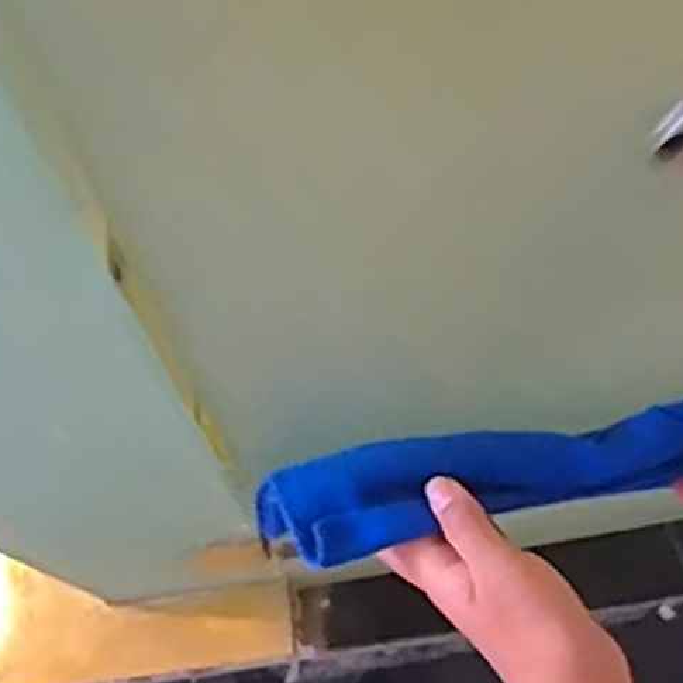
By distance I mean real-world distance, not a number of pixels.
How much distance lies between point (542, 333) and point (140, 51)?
29.5cm

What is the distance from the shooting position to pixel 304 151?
2.006ft

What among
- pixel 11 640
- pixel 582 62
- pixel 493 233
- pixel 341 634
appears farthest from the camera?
pixel 341 634

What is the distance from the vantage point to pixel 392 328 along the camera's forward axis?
0.619 meters

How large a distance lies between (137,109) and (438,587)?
0.333 meters

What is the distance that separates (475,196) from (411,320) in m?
0.085

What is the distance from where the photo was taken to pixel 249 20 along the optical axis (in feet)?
1.943

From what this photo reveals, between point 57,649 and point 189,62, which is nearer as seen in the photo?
point 189,62

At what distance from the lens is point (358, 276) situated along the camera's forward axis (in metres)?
0.620

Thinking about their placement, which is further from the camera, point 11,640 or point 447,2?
point 11,640

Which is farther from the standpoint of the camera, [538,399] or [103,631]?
[103,631]

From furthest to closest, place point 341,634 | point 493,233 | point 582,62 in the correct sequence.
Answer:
point 341,634
point 493,233
point 582,62

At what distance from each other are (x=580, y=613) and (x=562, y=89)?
283 mm

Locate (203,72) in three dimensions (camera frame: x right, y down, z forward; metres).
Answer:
(-0.083, -0.162, 0.605)

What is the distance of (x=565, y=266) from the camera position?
593 mm

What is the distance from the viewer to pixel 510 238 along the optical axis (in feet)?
1.967

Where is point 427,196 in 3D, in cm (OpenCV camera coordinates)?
(5.2, -8.8, 60.6)

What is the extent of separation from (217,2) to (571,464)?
13.21 inches

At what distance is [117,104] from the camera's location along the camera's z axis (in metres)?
0.610

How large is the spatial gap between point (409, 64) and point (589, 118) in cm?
11.0

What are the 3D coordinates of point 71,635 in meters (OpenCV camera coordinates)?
(-0.258, 0.281, 1.004)

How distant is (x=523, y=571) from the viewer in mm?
460

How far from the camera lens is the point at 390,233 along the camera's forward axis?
0.614 m
